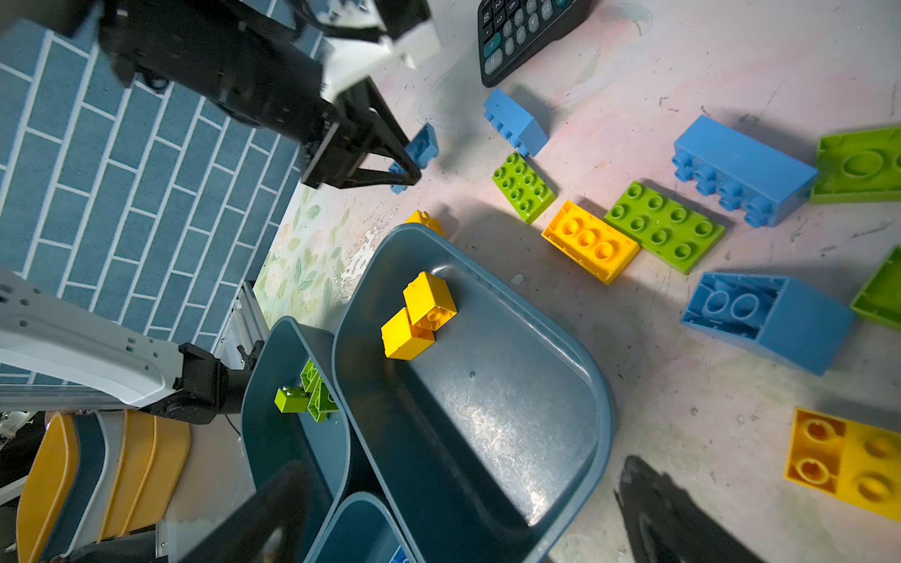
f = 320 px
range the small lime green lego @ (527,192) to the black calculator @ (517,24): 16.9 cm.
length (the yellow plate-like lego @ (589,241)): 6.4 cm.
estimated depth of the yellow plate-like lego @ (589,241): 23.4 cm.
